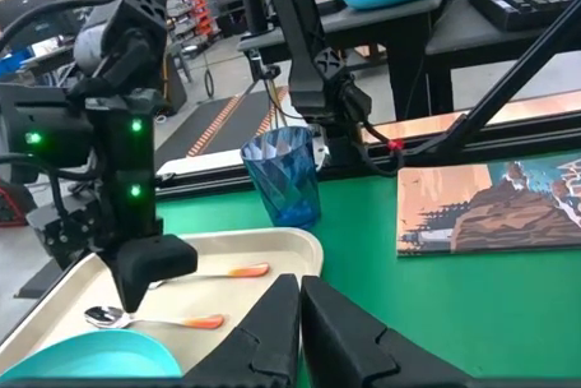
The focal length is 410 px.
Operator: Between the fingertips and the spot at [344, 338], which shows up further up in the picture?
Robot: The fingertips
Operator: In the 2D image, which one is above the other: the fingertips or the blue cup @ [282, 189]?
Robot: The blue cup @ [282, 189]
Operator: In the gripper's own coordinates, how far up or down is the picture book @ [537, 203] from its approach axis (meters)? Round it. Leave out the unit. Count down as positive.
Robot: 0.08
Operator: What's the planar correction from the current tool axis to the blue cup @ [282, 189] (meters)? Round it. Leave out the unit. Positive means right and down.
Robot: (0.01, 0.08)
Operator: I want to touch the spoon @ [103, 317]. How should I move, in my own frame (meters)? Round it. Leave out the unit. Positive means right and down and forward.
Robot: (-0.20, 0.22, 0.33)
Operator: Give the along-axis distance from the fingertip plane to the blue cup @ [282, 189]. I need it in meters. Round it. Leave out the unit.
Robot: 0.39
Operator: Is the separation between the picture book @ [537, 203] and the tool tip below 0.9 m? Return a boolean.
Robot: True
